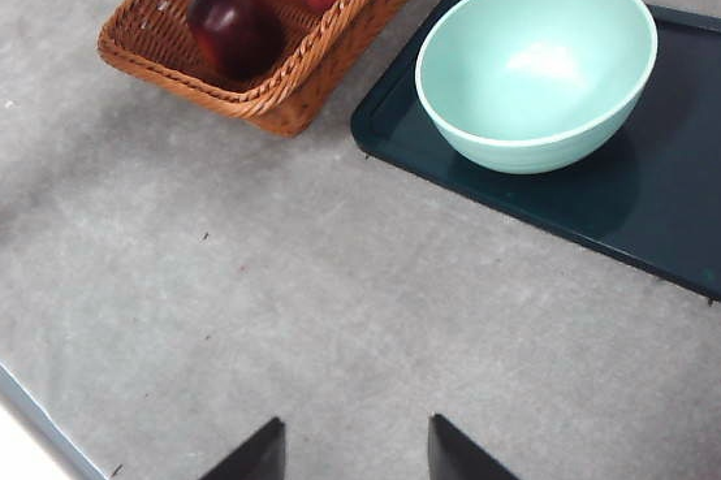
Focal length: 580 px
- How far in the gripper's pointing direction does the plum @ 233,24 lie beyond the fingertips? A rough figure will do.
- 34 cm
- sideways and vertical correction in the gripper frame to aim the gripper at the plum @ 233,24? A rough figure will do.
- 8 cm to the left; 10 cm up
